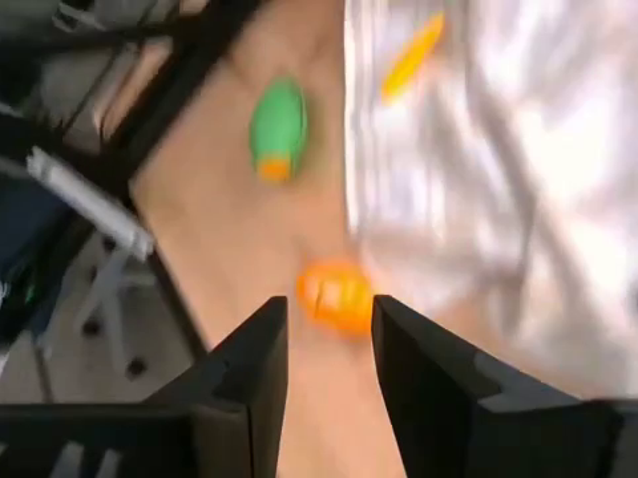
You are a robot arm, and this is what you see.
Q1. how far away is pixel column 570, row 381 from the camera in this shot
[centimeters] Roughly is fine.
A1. 23 cm

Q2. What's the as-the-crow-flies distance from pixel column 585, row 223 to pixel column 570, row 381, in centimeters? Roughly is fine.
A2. 8 cm

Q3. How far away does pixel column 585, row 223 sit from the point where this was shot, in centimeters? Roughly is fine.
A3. 23 cm

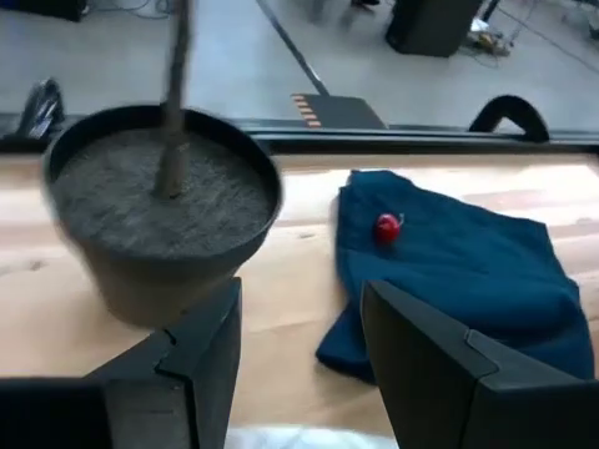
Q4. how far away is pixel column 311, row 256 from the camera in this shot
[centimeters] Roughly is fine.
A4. 33 cm

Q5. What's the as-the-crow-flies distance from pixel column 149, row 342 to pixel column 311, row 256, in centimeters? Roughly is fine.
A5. 26 cm

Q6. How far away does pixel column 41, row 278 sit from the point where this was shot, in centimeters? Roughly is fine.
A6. 25 cm

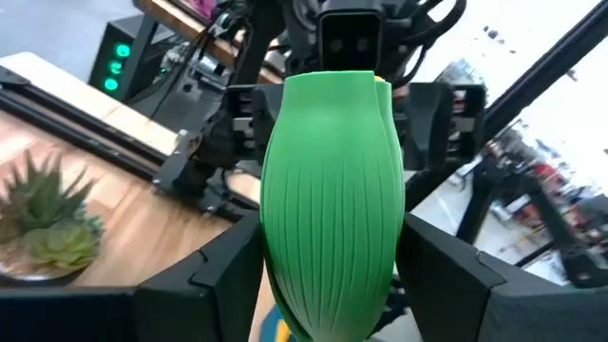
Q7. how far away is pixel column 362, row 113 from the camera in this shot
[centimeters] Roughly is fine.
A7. 8 cm

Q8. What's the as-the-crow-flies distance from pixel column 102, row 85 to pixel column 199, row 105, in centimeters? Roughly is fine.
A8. 66 cm

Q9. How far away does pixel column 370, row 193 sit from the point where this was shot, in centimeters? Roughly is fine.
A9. 8 cm

